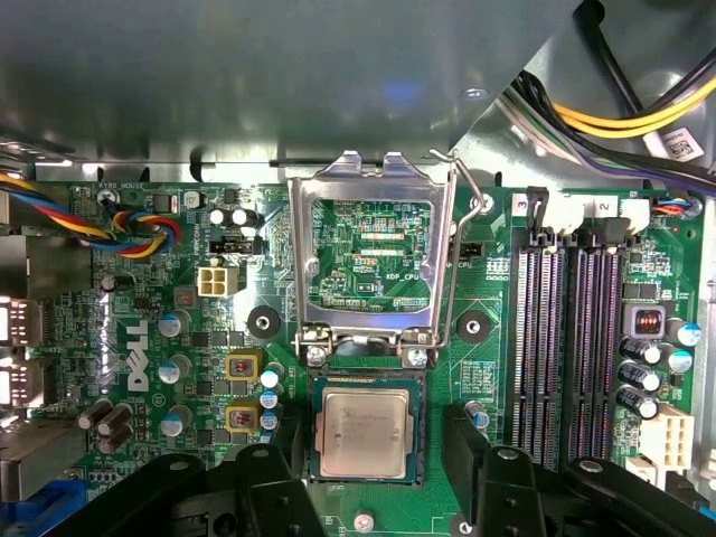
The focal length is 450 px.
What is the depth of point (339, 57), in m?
0.072
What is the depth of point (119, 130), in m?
0.119
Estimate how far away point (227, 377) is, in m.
0.155
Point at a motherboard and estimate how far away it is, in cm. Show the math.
Location: (175, 355)
Endpoints: (27, 355), (691, 364)
Size in the image = √((691 − 27)² + (364 − 355)²) = 664 px
Physical size ≈ 23.6 cm
Depth = focal length × physical size ÷ size in the image = 450 × 23.6 ÷ 664 = 16.0 cm
